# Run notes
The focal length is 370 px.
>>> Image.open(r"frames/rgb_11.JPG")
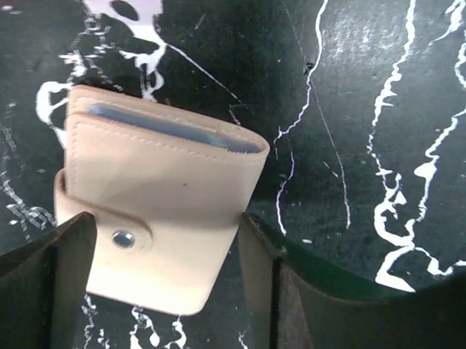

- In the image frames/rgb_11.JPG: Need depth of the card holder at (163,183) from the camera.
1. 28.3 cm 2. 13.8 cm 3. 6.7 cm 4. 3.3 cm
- 2.
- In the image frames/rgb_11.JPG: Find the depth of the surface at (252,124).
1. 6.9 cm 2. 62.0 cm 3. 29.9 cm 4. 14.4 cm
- 4.
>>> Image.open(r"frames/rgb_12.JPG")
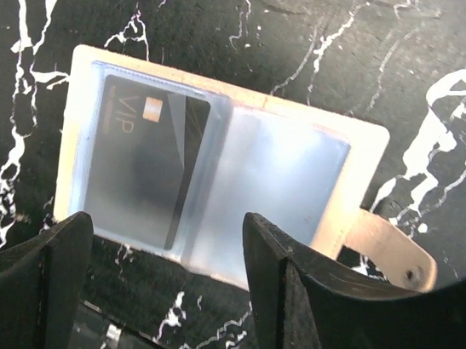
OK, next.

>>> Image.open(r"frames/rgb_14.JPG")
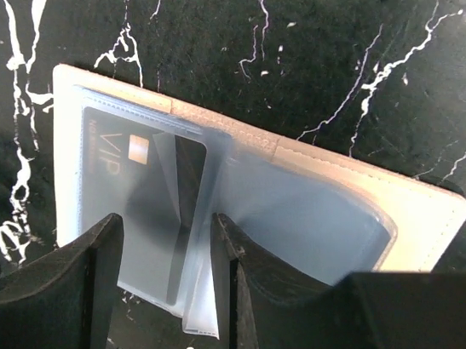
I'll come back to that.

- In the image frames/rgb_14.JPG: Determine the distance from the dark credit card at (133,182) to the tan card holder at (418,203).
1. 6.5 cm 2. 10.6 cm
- 2.
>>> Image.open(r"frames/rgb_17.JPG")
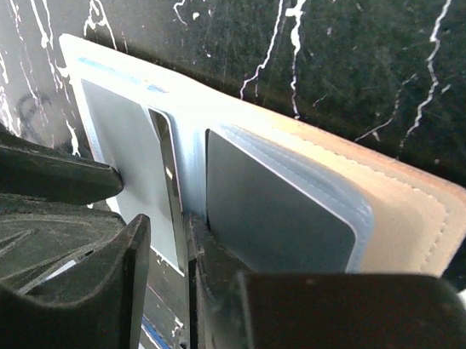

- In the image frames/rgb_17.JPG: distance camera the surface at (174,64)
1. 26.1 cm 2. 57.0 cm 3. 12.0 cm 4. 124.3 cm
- 3.
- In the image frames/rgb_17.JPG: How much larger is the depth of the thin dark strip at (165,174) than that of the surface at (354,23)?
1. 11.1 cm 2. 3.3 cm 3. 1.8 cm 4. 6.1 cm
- 4.
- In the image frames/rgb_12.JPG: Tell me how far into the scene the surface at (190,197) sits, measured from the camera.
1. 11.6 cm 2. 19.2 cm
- 2.
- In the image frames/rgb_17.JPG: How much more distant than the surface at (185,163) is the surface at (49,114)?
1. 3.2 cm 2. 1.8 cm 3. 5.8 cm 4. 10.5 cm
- 4.
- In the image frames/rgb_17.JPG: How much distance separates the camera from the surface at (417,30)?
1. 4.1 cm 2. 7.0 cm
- 2.
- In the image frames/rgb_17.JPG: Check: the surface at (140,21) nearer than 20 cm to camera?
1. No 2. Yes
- 2.
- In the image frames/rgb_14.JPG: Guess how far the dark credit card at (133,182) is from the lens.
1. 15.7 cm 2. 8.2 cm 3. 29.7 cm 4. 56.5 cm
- 1.
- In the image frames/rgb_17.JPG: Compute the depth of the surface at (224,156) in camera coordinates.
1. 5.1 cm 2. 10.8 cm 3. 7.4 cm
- 2.
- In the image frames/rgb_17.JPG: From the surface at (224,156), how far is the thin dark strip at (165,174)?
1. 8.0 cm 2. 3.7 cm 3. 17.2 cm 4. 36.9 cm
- 2.
